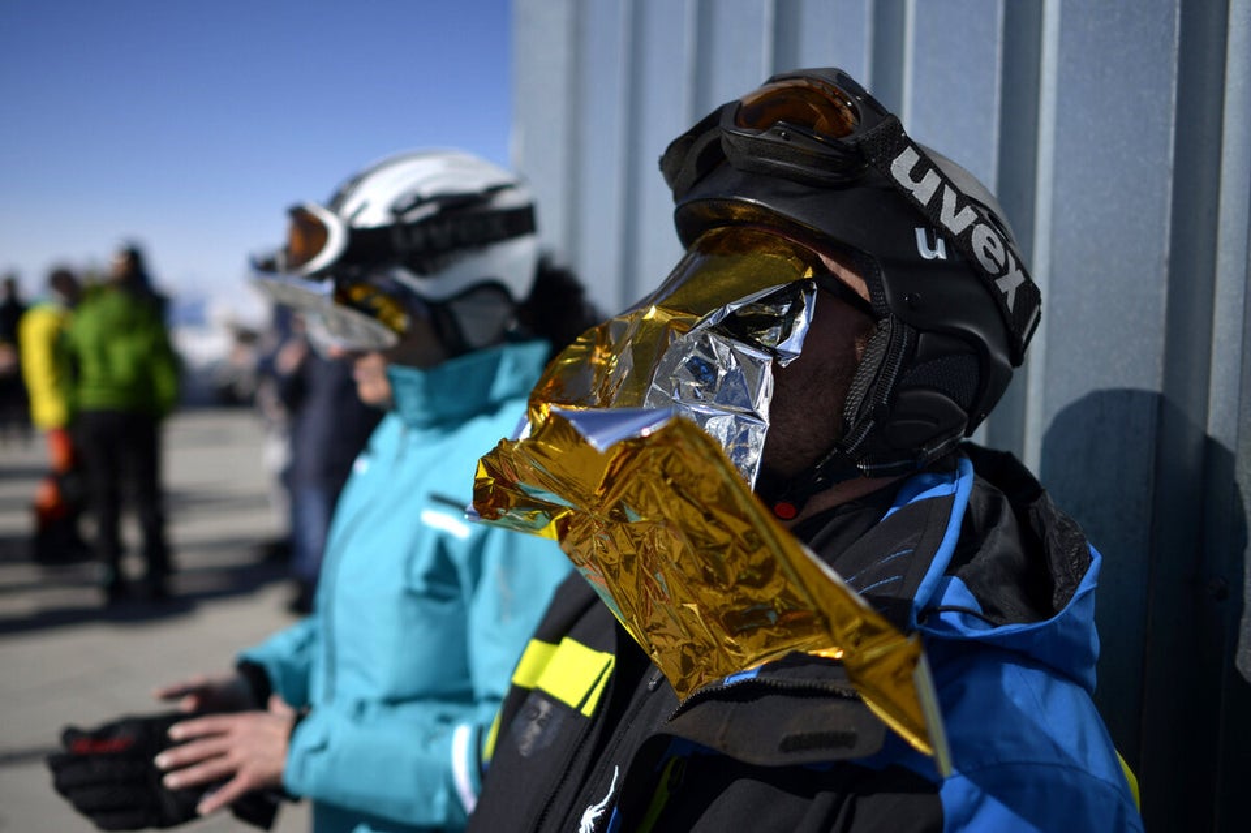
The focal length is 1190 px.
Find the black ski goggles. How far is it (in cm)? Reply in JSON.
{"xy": [843, 154], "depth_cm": 75.4}
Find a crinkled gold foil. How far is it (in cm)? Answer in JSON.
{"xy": [697, 557], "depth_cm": 65.4}
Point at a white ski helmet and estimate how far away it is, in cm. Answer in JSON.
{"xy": [422, 228], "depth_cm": 114.9}
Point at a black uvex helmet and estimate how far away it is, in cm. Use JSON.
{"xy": [891, 245], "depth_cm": 76.2}
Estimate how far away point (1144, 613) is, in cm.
91.1
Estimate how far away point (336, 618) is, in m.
1.090
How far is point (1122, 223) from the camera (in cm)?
91.5
